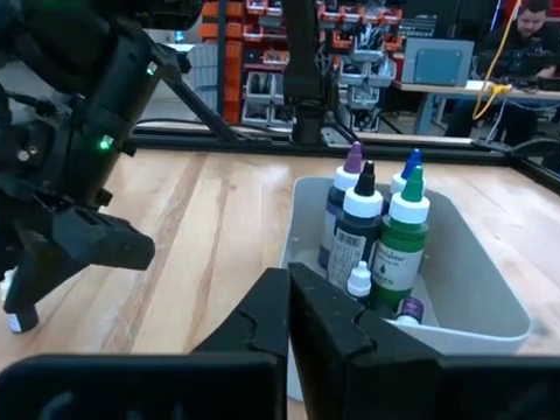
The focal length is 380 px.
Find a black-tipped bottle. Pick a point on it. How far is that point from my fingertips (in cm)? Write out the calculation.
Where the fingertips would meet: pixel (287, 276), depth ≈ 10.9 cm
Black-tipped bottle: pixel (358, 221), depth ≈ 28.7 cm
Forward = object depth - fingertip depth = 28.7 - 10.9 = 17.8 cm
Right of the fingertips ≈ 7.1 cm
Down from the fingertips ≈ -1.1 cm
Distance = √(forward² + right² + down²) = √(17.8² + 7.1² + (-1.1)²) = 19.2 cm
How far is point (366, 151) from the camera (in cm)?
66.5
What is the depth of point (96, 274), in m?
0.34
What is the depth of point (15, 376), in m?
0.04
